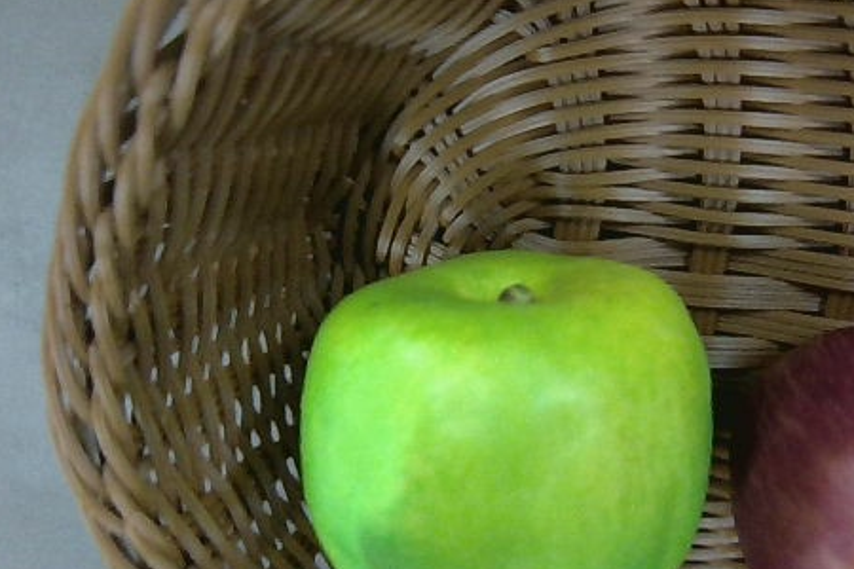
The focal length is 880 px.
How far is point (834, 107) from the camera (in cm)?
19.9
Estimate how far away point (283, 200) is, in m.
0.20
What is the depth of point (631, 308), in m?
0.17
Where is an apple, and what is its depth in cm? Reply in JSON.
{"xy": [507, 404], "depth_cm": 15.5}
